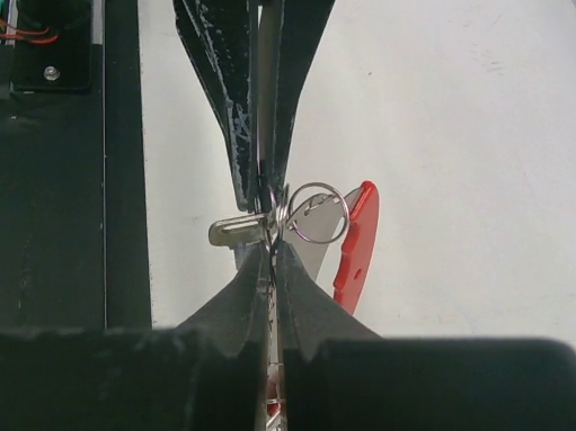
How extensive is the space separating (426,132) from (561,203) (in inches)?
7.37

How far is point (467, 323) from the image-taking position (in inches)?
17.08

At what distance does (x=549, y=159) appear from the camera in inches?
22.10

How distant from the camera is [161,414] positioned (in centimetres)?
3.1

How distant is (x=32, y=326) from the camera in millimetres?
329

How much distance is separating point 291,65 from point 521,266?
1.471 feet

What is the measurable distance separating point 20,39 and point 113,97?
0.338 ft

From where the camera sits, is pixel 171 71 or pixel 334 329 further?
pixel 171 71

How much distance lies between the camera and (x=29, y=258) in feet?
1.138

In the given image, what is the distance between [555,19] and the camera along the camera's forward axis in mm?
697

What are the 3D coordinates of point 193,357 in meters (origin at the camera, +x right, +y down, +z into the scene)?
(-0.008, 0.012, 0.037)

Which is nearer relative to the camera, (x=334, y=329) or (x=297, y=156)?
(x=334, y=329)

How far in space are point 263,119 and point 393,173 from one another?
1.233 ft

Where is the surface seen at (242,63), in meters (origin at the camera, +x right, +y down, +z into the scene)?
(-0.012, -0.041, 0.118)

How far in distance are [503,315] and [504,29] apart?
1.445ft

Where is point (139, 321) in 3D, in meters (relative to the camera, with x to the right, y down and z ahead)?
(-0.121, 0.086, 0.357)

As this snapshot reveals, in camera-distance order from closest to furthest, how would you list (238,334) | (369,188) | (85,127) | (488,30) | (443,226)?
(238,334)
(369,188)
(85,127)
(443,226)
(488,30)

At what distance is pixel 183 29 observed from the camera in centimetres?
15.6

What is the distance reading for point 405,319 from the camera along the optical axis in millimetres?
418

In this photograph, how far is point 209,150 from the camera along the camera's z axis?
436mm

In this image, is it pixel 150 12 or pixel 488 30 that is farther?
pixel 488 30

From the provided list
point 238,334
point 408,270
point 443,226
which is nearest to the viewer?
point 238,334

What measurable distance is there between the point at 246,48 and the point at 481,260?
0.424 m
